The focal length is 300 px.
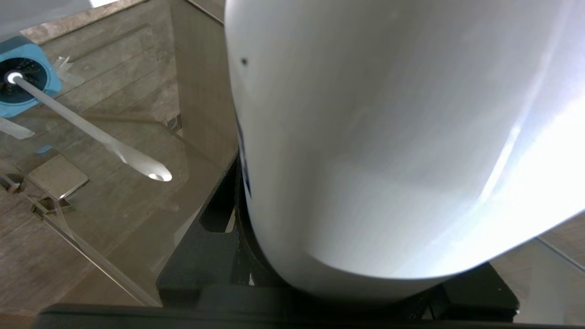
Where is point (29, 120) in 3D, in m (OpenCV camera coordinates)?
(-0.441, -0.076, 0.481)

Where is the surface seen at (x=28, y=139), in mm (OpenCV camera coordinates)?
(-429, -44, 467)

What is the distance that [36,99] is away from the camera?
0.494 m

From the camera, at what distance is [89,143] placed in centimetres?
48.6

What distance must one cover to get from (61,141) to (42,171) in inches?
2.26

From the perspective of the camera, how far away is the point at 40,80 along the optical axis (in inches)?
19.17

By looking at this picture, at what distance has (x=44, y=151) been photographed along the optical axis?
464mm

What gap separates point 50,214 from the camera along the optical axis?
0.426 m

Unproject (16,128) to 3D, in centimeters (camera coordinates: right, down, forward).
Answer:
(-45.2, -6.2, 47.1)

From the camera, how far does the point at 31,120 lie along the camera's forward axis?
0.482m

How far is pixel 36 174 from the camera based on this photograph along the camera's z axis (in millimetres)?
445

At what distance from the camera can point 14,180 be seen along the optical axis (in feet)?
1.447

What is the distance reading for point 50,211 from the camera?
43.4 cm
